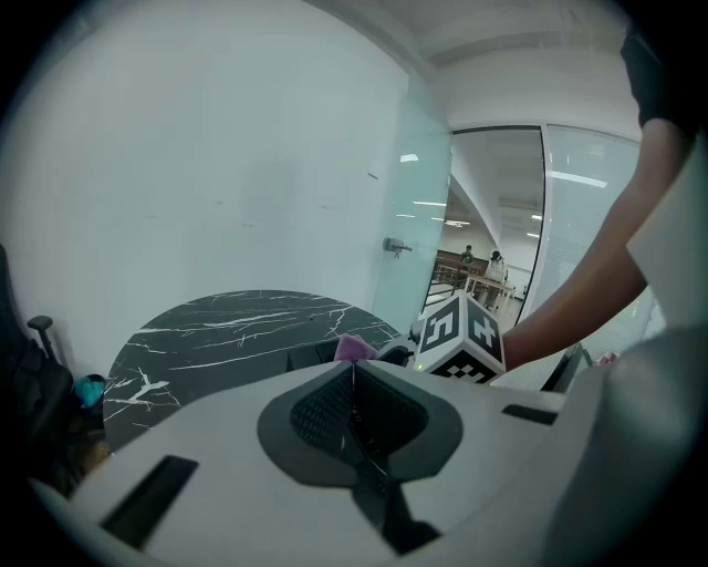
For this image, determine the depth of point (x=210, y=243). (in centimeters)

54 centimetres

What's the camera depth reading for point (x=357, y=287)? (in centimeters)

107 centimetres

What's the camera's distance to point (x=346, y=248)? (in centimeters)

95 centimetres

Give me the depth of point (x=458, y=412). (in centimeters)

5 centimetres

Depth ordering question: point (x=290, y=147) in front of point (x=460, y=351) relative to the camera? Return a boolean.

false

